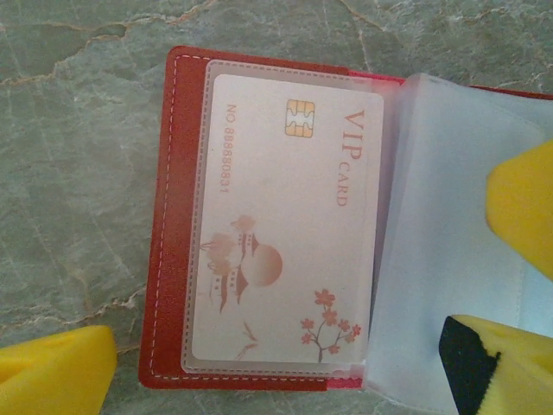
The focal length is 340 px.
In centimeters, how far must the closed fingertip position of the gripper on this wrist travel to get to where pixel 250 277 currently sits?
1.8

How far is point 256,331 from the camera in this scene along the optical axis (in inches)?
4.00

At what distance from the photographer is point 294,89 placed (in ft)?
0.344

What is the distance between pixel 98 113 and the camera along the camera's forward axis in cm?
10.7

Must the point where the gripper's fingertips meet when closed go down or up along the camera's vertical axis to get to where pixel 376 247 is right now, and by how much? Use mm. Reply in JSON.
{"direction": "up", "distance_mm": 22}

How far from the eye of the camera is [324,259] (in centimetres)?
10.3

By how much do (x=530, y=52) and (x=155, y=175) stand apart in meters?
0.141

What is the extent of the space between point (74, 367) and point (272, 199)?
6.5 centimetres

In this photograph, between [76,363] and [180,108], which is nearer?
[76,363]

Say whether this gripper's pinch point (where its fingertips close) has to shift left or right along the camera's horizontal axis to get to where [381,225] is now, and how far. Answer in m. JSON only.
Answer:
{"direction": "right", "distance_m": 0.033}

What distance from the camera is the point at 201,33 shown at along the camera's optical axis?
11.1cm

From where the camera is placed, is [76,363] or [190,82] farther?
[190,82]

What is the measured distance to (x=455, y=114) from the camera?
104mm

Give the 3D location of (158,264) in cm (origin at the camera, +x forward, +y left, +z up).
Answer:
(10.1, 3.4, -1.7)

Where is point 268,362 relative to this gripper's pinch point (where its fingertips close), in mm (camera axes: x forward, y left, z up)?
(9, 2, -12)

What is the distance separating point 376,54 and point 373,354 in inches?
3.88

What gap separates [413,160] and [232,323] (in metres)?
0.074

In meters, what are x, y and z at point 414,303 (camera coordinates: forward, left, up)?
(0.104, -0.044, -0.029)

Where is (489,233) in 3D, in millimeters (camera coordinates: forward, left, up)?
(109, -70, -8)

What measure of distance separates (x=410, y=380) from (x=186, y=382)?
0.224ft

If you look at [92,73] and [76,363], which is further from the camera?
[92,73]

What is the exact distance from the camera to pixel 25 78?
0.105 meters

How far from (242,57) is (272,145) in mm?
29

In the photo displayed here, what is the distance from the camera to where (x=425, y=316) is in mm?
104

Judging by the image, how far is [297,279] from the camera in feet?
0.336
